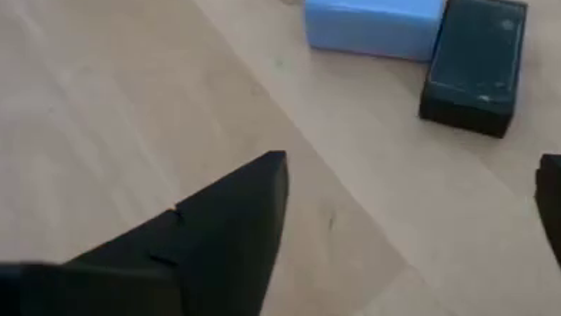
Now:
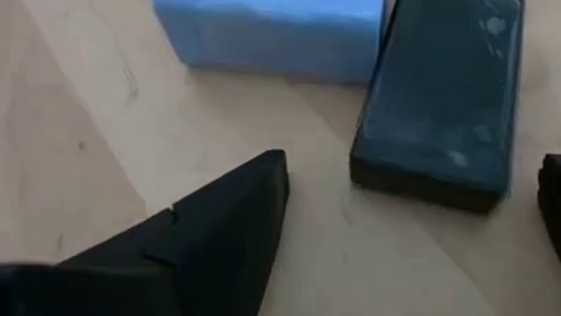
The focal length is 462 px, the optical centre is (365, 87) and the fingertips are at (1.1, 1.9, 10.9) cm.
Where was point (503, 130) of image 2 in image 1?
[510, 82]
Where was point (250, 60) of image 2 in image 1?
[354, 44]
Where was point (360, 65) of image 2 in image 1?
[423, 49]
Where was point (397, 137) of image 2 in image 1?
[449, 87]
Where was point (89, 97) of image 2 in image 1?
[253, 66]
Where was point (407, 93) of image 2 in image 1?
[454, 63]
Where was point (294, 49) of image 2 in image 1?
[384, 37]
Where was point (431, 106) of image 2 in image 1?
[469, 70]
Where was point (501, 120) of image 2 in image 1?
[510, 77]
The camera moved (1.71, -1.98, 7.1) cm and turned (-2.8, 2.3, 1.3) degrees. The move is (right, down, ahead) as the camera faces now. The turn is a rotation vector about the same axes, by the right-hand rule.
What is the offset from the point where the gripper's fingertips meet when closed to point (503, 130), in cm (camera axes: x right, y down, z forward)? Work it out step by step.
Same point in image 1: (510, 82)
Lens distortion: small
Corrected for the turn = (510, 82) rotated by (2.8, -2.3, -1.3) degrees = (490, 57)
Parallax in y = 57 - 130 = -73 px
Pixels from centre = 57 - 87 = -30 px
Depth = (focal length × move down - pixels from centre × move ahead) / parallax = (462 × (-1.98) - (-30) × 7.1) / (-73) = (-914.76 - (-213)) / (-73) = -701.76 / (-73) = 9.6 cm
Right of the camera = (x - centre x) × depth / focal length = (503 - 365) × 9.6 / 462 = 2.9 cm
Down from the camera = (y - centre y) × depth / focal length = (130 - 87) × 9.6 / 462 = 0.9 cm
From the fingertips = (right, down, depth) - fingertips = (2.9, 0.9, 9.6) - (1.1, 1.9, 10.9) = (1.8, -1.0, -1.3) cm
Is that point where the fingertips would close? maybe
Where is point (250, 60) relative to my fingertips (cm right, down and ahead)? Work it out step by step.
Same point in image 1: (354, 44)
Lens distortion: small
Corrected for the turn = (354, 44) rotated by (2.8, -2.3, -1.3) degrees = (334, 21)
Parallax in x = 334 - 250 = 84 px
Pixels from centre = 334 - 365 = -31 px
Depth = (focal length × move right - pixels from centre × move ahead) / parallax = (462 × 1.71 - (-31) × 7.1) / 84 = (790.02 - (-220.1)) / 84 = 1010.12 / 84 = 12.0 cm
Right of the camera = (x - centre x) × depth / focal length = (250 - 365) × 12.0 / 462 = -3.0 cm
Down from the camera = (y - centre y) × depth / focal length = (60 - 87) × 12.0 / 462 = -0.7 cm
From the fingertips = (right, down, depth) - fingertips = (-3.0, -0.7, 12.0) - (1.1, 1.9, 10.9) = (-4.1, -2.6, 1.1) cm
Is that point where the fingertips would close? no
